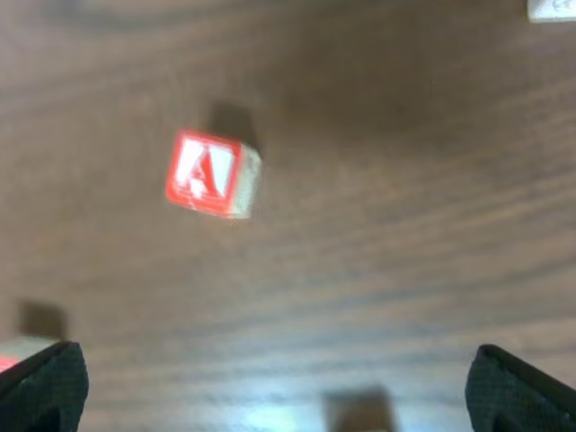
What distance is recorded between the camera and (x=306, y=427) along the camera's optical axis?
0.663 feet

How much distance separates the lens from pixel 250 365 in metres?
0.206

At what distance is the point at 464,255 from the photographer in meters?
0.189

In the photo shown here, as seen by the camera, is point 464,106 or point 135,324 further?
point 135,324

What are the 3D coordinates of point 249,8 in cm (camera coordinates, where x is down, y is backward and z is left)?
(-10.0, -20.4, 1.9)

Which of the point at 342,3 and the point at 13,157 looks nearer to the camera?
the point at 342,3

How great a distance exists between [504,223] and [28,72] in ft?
0.828

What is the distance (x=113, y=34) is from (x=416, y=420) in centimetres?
24.0

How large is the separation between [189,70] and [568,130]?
0.174 metres

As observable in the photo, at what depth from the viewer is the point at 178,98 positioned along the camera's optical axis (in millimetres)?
211

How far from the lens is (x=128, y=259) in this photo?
21.6 centimetres

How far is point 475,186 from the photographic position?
7.41 inches

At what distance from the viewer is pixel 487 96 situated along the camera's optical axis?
0.187m

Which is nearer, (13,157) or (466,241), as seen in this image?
(466,241)

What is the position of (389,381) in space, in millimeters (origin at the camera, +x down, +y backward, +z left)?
(76, -195, -46)

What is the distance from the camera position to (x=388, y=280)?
0.195 metres

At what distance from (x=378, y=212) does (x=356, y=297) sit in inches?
1.59

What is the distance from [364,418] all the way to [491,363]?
128 millimetres

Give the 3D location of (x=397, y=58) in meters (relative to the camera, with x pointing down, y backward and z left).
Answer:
(-0.071, -0.193, -0.049)

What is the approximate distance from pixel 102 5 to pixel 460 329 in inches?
9.35

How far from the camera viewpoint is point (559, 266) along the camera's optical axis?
0.183 m
